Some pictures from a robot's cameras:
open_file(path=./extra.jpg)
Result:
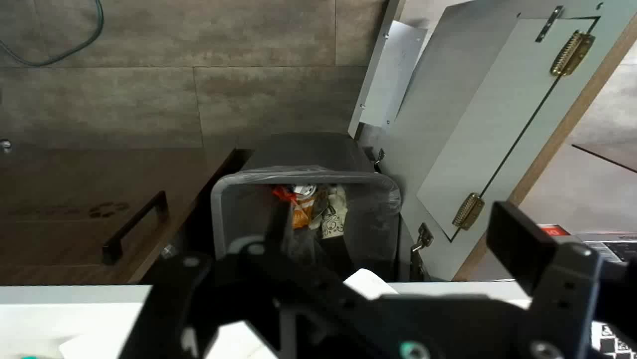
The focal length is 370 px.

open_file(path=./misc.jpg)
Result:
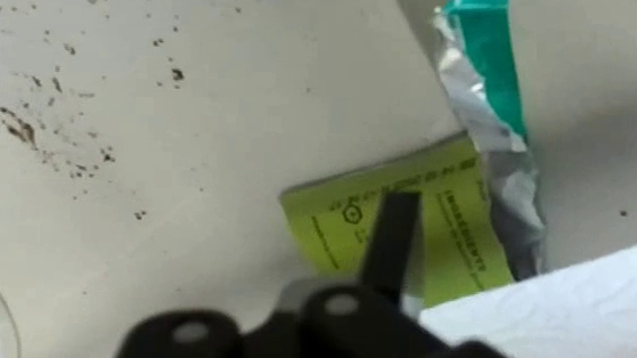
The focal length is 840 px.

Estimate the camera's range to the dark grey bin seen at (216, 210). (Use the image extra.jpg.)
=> It's about 75.3 centimeters away.
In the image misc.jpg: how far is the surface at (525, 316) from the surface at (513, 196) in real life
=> Somewhere around 3.3 centimeters.
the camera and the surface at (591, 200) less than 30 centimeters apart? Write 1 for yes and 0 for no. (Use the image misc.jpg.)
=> 1
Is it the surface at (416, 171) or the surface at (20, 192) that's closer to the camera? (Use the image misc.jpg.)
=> It looks like the surface at (416, 171) is nearer.
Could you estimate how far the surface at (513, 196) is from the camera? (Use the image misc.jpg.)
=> About 20.4 centimeters from the camera.
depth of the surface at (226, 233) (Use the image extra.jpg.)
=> Depth: 77.7 centimeters.
